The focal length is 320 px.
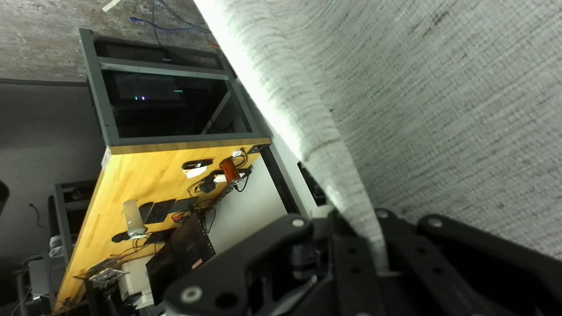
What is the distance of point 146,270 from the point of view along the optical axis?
2770 millimetres

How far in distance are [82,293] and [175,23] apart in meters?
2.695

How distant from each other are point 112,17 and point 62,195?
178.8 cm

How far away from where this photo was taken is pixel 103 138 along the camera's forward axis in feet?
4.733

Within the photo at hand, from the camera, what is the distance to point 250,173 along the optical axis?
2.166 meters

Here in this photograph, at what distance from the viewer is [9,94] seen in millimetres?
1869

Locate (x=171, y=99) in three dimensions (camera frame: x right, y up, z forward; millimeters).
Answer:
(-645, 344, 1861)

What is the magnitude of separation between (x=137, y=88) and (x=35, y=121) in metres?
0.913

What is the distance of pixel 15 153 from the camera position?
7.469 feet

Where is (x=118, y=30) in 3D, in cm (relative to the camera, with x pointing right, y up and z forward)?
(-92.9, 72.8, 182.7)

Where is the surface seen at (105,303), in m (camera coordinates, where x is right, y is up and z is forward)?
(-1.820, -1.484, 3.313)

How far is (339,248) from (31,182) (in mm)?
3252

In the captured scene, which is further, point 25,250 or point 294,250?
point 25,250

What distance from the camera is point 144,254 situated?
2738 mm

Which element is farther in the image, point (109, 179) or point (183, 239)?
point (183, 239)

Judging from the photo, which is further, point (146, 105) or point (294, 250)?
point (146, 105)

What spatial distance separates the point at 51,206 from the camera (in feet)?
9.335

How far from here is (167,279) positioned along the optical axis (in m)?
2.432

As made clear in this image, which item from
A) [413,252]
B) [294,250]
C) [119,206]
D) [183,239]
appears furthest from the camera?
[183,239]

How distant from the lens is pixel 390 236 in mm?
110

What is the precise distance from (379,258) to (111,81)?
1.851 metres

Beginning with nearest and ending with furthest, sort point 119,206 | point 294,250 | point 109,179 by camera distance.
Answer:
point 294,250 → point 109,179 → point 119,206

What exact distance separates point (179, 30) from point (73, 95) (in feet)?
2.617
